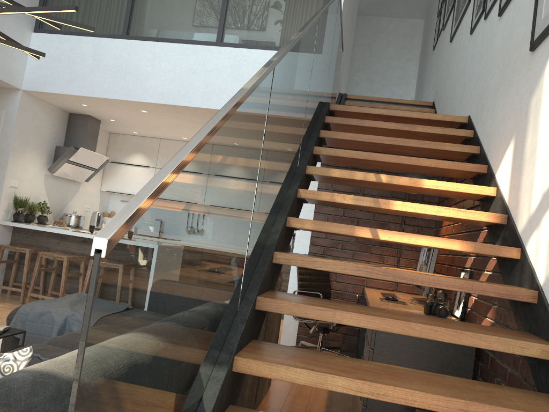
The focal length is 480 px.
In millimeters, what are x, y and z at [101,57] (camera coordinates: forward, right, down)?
(5459, -1991, -1702)

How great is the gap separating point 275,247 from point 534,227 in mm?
1138

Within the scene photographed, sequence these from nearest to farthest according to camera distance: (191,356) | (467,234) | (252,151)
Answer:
(191,356) < (252,151) < (467,234)

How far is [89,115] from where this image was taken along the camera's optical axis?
648cm

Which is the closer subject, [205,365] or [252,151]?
[205,365]

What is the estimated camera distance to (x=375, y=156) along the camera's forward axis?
10.1ft

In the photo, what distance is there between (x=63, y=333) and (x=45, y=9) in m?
1.96

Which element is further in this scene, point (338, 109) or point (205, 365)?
point (338, 109)

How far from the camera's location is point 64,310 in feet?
10.4

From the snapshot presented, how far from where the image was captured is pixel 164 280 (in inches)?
40.0

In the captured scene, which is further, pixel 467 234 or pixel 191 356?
pixel 467 234

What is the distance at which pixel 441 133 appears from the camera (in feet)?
11.5

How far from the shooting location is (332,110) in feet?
12.9

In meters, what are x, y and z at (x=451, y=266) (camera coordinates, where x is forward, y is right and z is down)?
(3.71, 1.38, 0.47)

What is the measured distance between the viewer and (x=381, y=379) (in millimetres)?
1556

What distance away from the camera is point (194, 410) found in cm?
136

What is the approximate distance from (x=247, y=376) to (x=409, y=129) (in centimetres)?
213

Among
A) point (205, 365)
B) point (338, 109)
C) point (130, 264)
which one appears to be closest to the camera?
point (130, 264)

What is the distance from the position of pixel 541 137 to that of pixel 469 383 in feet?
3.81

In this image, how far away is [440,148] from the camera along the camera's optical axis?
3.25 meters

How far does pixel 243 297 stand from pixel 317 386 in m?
0.44

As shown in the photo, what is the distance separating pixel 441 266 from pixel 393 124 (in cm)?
137

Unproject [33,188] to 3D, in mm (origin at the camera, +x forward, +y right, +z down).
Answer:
(6017, -3050, -227)
